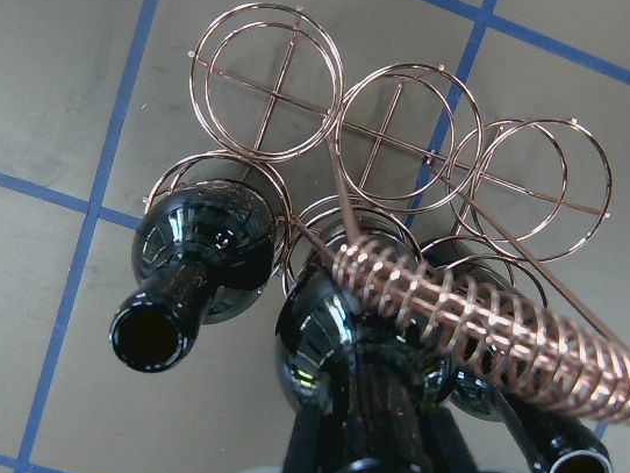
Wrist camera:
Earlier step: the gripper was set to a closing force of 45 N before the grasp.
What's the depth of the held wine bottle at column 320, row 358 in this frame?
0.185 m.
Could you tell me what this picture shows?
Seen from above, dark glass bottles sit in a copper-coloured wire rack with several empty rings, on a grey surface crossed by blue lines.
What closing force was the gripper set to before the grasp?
45 N
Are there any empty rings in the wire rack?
Yes, some of the rings have nothing in them.
